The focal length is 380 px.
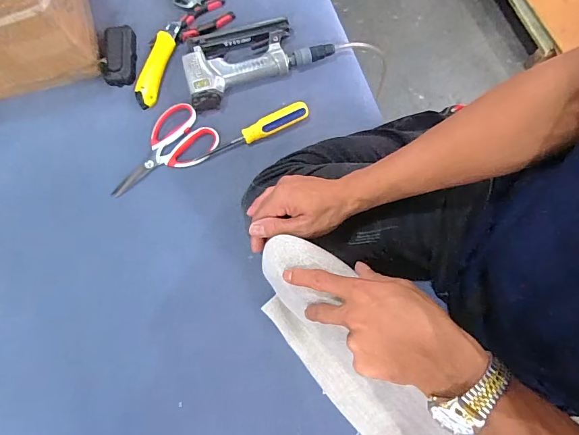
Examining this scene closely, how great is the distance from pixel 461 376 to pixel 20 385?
0.61 metres

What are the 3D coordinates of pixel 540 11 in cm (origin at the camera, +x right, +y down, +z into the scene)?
(96.7, -79.3, 145.4)

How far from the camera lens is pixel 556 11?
1450mm

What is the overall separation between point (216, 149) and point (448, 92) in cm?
123.5

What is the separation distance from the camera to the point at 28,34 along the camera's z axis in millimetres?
538

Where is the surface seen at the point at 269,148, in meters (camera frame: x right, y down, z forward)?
(-0.033, -0.114, 0.619)

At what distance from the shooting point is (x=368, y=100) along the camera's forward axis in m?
0.66

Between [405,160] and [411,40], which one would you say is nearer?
[405,160]

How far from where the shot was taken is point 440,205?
433 mm

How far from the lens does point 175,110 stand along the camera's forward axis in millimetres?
636

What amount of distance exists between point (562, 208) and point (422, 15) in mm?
1581

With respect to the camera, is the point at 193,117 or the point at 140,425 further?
the point at 193,117

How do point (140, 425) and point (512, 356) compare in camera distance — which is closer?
point (512, 356)

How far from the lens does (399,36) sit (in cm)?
158.0

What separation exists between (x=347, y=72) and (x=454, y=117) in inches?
13.19

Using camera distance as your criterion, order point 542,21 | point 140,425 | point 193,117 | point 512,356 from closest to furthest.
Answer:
point 512,356
point 140,425
point 193,117
point 542,21

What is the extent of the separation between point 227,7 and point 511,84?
53.2cm

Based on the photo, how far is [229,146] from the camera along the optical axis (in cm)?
61.7

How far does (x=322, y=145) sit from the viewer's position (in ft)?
1.75

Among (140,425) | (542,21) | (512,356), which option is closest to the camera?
(512,356)

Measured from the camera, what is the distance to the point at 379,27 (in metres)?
1.58

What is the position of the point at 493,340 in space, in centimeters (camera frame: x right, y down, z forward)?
(22.4, 13.5, 41.5)

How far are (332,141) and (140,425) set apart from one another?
499 millimetres
